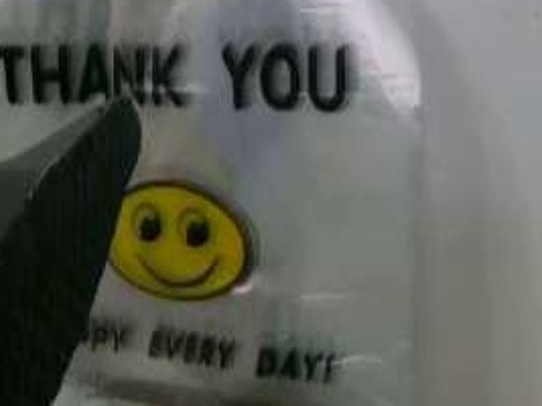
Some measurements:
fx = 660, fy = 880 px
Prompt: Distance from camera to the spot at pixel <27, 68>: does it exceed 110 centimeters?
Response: No.

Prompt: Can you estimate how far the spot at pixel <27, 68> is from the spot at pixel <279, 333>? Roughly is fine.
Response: Approx. 21 centimeters.

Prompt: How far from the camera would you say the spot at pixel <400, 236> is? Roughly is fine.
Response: Approx. 40 centimeters.

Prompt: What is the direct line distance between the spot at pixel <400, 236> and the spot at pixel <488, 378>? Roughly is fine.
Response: Approx. 13 centimeters.

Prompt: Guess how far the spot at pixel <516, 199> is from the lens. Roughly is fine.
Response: Approx. 44 centimeters.

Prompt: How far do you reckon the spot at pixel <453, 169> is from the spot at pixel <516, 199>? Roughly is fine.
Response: Approx. 5 centimeters.

